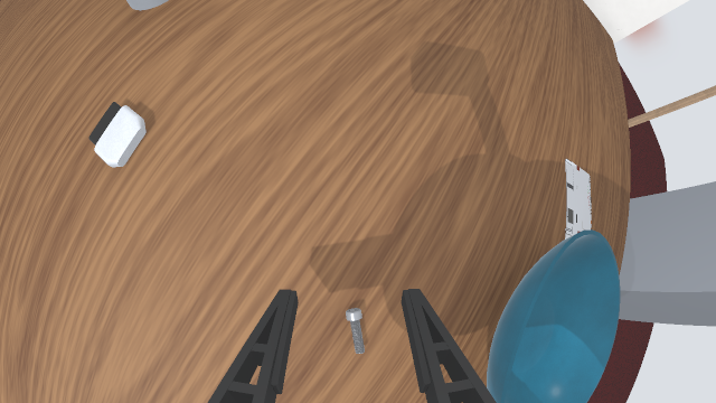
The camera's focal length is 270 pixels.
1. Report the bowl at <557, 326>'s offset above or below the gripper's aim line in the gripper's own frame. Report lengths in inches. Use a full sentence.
In the eye-in-hand camera, the up/down gap between the gripper's aim and the bowl is 3.4 inches down.
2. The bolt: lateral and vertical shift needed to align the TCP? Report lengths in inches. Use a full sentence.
The sideways and vertical offset from the gripper's axis to the bolt is 0.1 inches to the right and 1.2 inches down.
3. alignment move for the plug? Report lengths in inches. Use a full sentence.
The gripper is lined up with the plug once it moves 4.7 inches to the left and 2.6 inches up.
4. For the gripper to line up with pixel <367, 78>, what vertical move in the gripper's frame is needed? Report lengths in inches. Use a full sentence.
Looking through the wrist camera, the vertical separation between the gripper's forward line and pixel <367, 78> is 3.1 inches up.
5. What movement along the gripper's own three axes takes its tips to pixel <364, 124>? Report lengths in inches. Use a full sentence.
The fingertips will meet pixel <364, 124> after a gripper-frame move of 0.3 inches to the right, 2.1 inches up and 2.9 inches forward.
